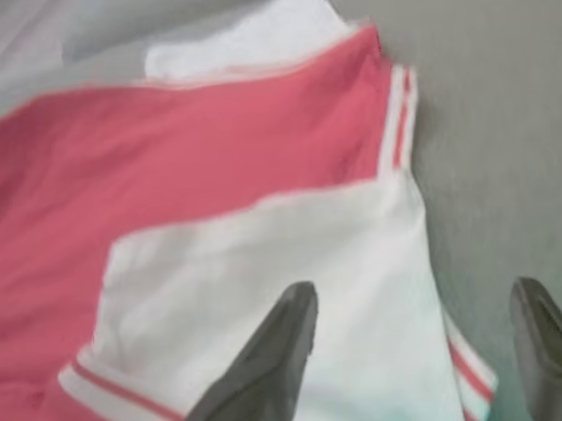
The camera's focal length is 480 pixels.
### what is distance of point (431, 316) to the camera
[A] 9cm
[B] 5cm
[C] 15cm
[C]

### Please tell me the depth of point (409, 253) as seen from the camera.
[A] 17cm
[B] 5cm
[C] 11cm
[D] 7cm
[A]

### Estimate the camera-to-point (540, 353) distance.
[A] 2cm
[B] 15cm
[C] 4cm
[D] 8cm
[D]

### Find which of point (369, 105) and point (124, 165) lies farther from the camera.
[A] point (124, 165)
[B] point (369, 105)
[A]

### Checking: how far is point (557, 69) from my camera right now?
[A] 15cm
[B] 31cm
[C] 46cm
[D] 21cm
[D]

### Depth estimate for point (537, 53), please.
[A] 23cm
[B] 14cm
[A]

